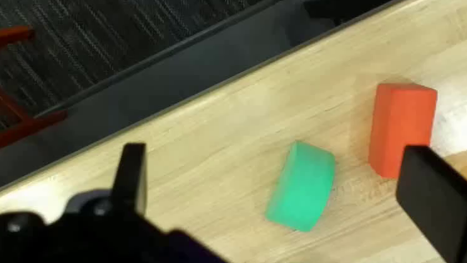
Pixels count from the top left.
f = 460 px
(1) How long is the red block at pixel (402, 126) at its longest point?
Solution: 80 mm.
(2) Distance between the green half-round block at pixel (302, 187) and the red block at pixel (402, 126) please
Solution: 95 mm.
